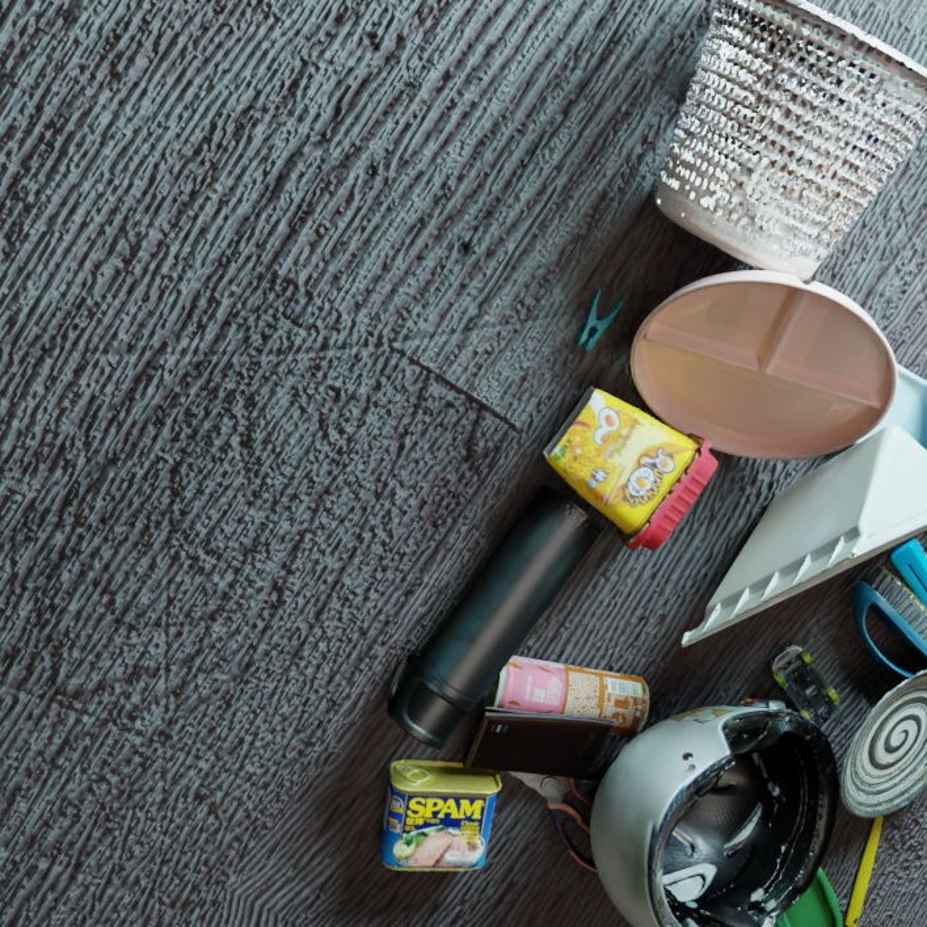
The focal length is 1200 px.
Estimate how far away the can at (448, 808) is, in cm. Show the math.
Opposite edges: (384, 813), (493, 813)
Actual size ~ 10.0 cm
Size in the image = 493 - 384 = 109 px
Distance from the camera = focal length * actual size / size in the image = 1200 * 10.0 / 109 = 110.1 cm
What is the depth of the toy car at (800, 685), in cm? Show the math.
Opposite edges: (780, 652), (830, 719)
Actual size ~ 8.3 cm
Size in the image = sqrt((830 - 780)**2 + (719 - 652)**2) = 84 px
Distance from the camera = focal length * actual size / size in the image = 1200 * 8.3 / 84 = 118.6 cm
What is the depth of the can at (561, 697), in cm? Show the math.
Opposite edges: (497, 678), (648, 708)
Actual size ~ 14.3 cm
Size in the image = sqrt((648 - 497)**2 + (708 - 678)**2) = 154 px
Distance from the camera = focal length * actual size / size in the image = 1200 * 14.3 / 154 = 111.4 cm
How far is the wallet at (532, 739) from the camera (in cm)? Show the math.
Opposite edges: (471, 737), (615, 752)
Actual size ~ 13.2 cm
Size in the image = sqrt((615 - 471)**2 + (752 - 737)**2) = 145 px
Distance from the camera = focal length * actual size / size in the image = 1200 * 13.2 / 145 = 109.2 cm
